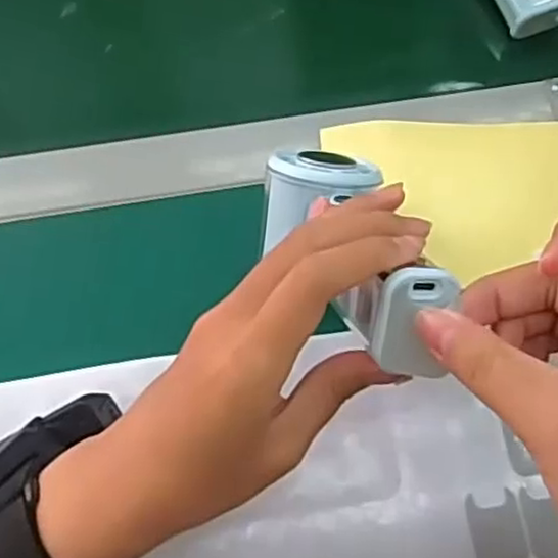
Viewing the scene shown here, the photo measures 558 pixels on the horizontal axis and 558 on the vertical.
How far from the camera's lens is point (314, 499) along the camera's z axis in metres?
0.356

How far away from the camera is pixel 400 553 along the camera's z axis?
350 millimetres

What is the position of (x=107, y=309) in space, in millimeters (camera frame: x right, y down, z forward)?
(-98, 15, 432)

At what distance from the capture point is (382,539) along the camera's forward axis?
0.351 m

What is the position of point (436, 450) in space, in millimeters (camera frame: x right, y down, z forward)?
(77, 80, 360)

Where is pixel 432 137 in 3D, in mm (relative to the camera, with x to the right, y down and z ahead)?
(91, -84, 415)

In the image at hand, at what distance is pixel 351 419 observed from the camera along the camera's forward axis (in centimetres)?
36.6

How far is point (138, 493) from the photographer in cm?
27.1

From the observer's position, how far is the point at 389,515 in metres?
0.354

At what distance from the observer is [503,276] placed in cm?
25.6

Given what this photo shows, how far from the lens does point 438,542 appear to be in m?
0.350

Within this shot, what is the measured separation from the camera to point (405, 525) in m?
0.353
